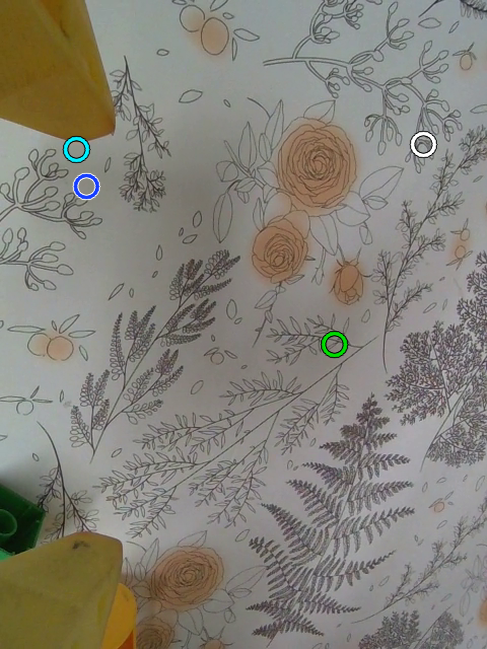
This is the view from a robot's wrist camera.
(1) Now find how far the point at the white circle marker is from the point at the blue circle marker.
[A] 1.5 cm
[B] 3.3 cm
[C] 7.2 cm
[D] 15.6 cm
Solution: D
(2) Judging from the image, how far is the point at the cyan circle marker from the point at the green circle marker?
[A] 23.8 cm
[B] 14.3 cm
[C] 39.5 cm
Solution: B
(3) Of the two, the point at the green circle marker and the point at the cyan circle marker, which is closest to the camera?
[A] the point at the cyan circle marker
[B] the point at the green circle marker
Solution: A
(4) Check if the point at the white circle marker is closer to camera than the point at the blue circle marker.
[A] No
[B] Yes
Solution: A
